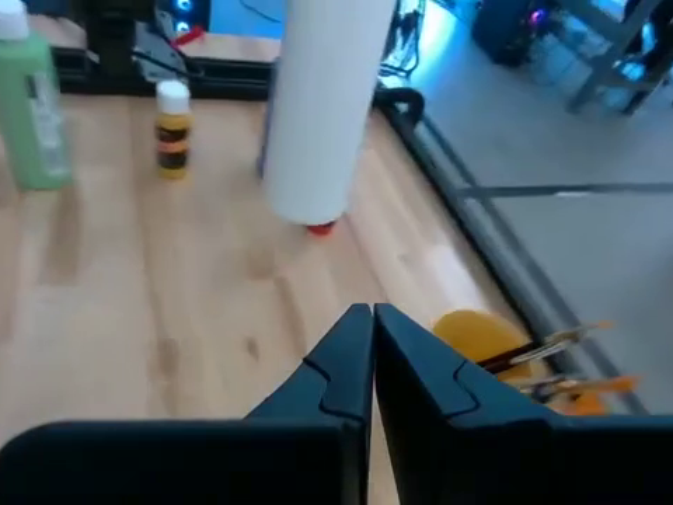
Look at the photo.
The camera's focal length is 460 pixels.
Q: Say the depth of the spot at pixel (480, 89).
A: Around 114.6 inches
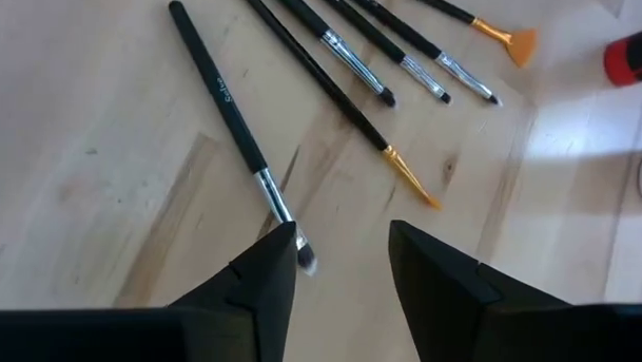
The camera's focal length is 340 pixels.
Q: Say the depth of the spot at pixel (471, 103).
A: Around 8.0 inches
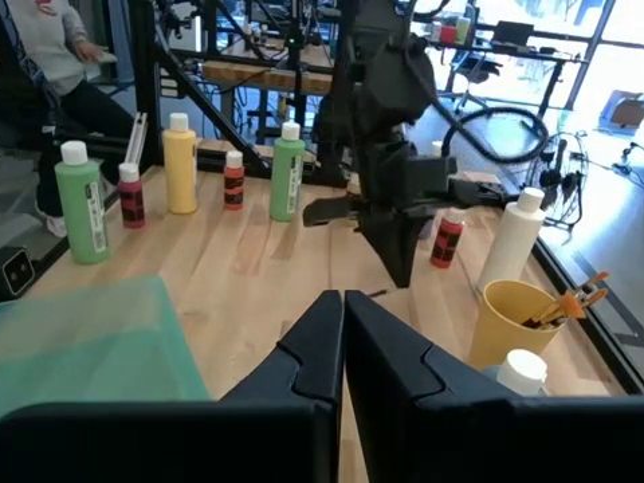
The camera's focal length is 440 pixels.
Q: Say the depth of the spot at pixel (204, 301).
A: Around 21.7 inches
